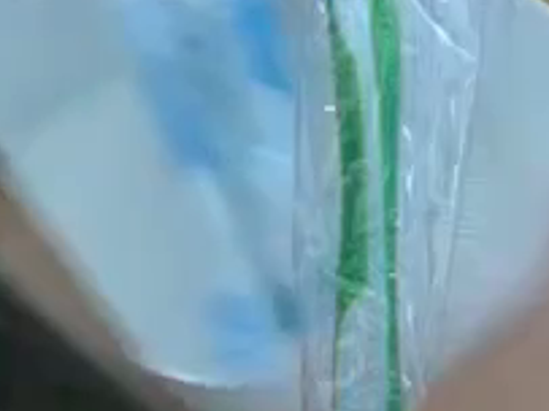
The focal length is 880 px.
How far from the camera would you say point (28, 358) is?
0.289 meters

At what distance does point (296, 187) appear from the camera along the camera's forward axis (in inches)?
10.08

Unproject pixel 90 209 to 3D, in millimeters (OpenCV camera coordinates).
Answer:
(-52, 2, 247)

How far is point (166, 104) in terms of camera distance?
0.264 m

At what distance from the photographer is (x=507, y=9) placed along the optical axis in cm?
25.6

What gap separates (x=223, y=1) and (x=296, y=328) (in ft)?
0.346

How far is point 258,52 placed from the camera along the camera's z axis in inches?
10.80

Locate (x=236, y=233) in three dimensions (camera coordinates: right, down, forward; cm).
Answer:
(-1.1, 0.9, 25.1)

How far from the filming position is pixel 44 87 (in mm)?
270

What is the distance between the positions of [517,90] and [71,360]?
0.532 ft

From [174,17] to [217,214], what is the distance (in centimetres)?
6.5

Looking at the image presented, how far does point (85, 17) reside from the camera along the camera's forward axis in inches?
11.11

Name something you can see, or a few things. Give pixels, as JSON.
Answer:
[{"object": "green toothbrush", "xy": [350, 117]}]

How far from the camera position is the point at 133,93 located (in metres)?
0.266
